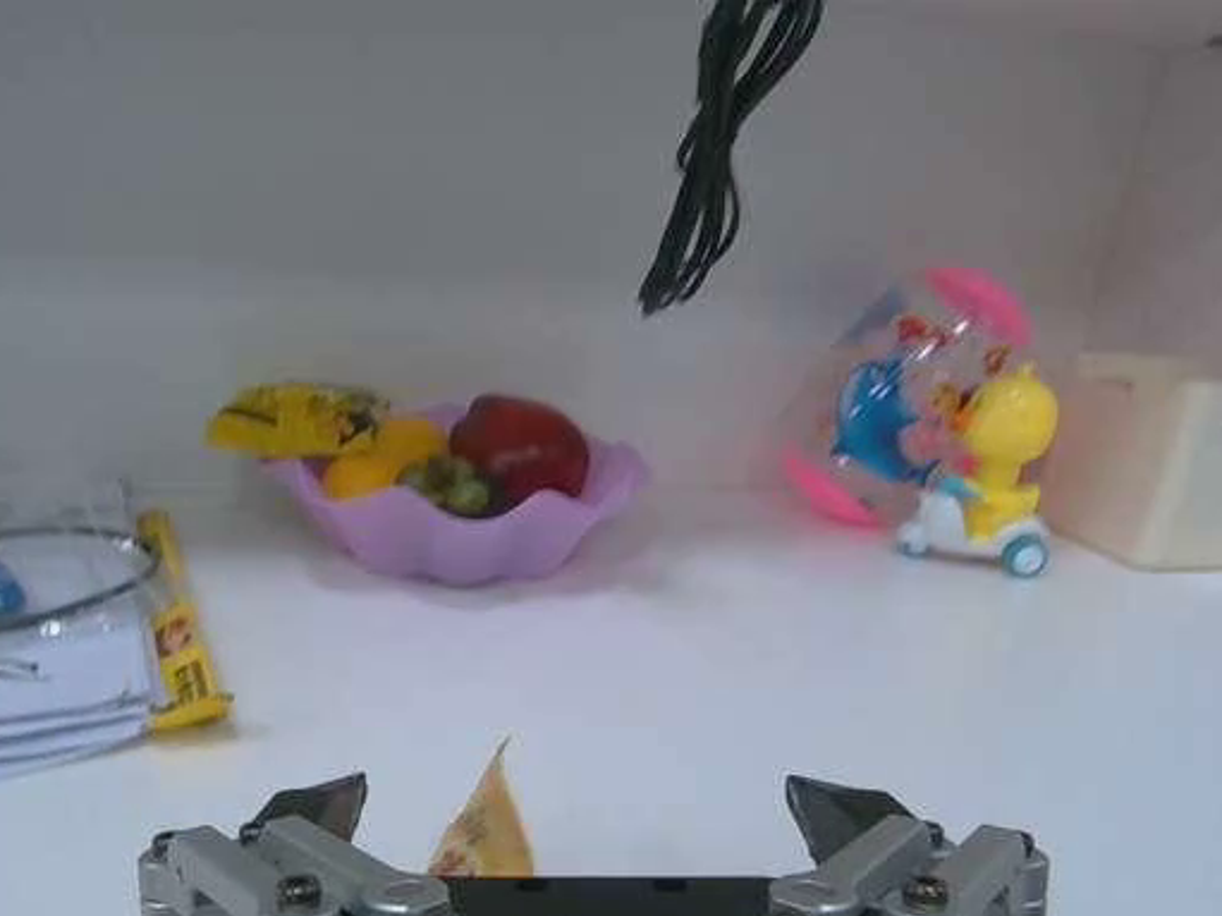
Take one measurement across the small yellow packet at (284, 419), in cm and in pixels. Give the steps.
Physical size ~ 9.1 cm
Opposite edges: (211, 419), (381, 419)
Apparent size = 381 - 211 = 170 px
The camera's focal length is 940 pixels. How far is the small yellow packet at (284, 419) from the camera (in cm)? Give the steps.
Depth = focal length * physical size / apparent size = 940 * 9.1 / 170 = 50.3 cm
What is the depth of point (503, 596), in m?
0.492
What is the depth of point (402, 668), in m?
0.411
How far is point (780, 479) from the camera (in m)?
0.723
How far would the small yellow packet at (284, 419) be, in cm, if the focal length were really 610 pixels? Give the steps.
Depth = focal length * physical size / apparent size = 610 * 9.1 / 170 = 32.7 cm
